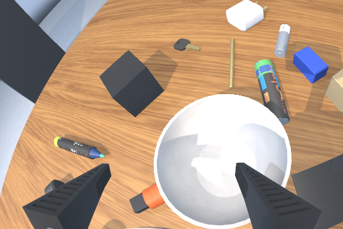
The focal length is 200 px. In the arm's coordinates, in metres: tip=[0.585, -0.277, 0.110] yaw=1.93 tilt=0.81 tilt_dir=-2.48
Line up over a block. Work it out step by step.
Block: at (131, 83)
Where the gripper would land if lowered straight down: (186, 178)
Offset right in the picture ≈ -0.050 m
Offset up in the picture ≈ 0.096 m
Picture right, in the arm's axes = (cos(yaw), sin(yaw)) = (cos(1.93), sin(1.93)) = (-0.352, 0.936)
Picture up, in the arm's axes = (-sin(yaw), cos(yaw)) = (-0.936, -0.352)
Move = offset right × picture right + offset up × picture up = -0.050 × (-0.352, 0.936) + 0.096 × (-0.936, -0.352) = (-0.072, -0.081) m
New position = tip + move = (0.585, -0.277) + (-0.072, -0.081) = (0.513, -0.358) m
Length of the move = √((-0.072)² + (-0.081)²) = 0.108 m
Lined up to begin with (within 0.02 m)? 0.108 ≥ 0.02, so no
